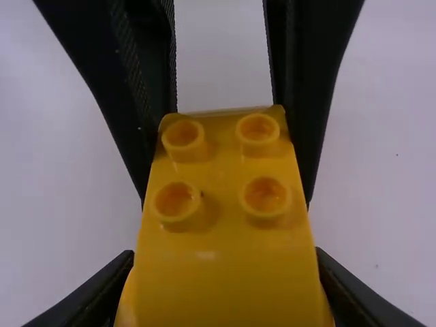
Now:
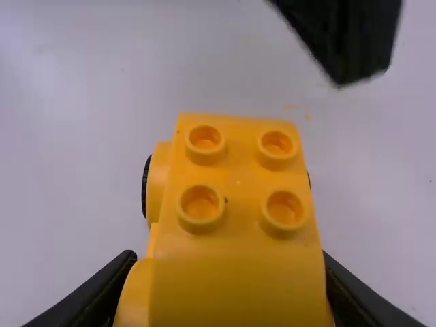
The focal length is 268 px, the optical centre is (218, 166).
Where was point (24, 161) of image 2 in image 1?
[11, 149]
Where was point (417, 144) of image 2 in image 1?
[391, 129]
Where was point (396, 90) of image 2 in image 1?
[373, 79]
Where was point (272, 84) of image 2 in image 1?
[255, 74]
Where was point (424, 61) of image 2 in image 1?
[400, 52]
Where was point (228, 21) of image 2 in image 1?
[213, 15]
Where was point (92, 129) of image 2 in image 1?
[78, 118]
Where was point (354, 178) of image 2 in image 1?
[331, 160]
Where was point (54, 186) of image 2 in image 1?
[41, 172]
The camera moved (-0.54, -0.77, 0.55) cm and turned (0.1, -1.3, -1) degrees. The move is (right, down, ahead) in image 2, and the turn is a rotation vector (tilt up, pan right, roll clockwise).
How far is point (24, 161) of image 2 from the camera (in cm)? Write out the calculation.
Same point in image 1: (11, 149)
Lens distortion: small
Without the rotation = (11, 149) rotated by (-0.1, 1.3, 1) degrees = (21, 146)
Disparity in y = 146 - 161 = -15 px
Pixels from centre = 146 - 166 = -20 px
Depth = (focal length · move down - pixels from centre · move ahead) / disparity = (268 · (-0.77) - (-20) · 0.55) / (-15) = (-206.36 - (-11)) / (-15) = -195.36 / (-15) = 13.0 cm
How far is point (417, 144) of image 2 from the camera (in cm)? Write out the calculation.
Same point in image 1: (391, 129)
Lens distortion: small
Without the rotation = (391, 129) rotated by (-0.1, 1.3, 1) degrees = (400, 132)
Disparity in x = 400 - 417 = -17 px
Pixels from centre = 400 - 218 = 182 px
Depth = (focal length · move right - pixels from centre · move ahead) / disparity = (268 · (-0.54) - 182 · 0.55) / (-17) = (-144.72 - 100.1) / (-17) = -244.82 / (-17) = 14.4 cm
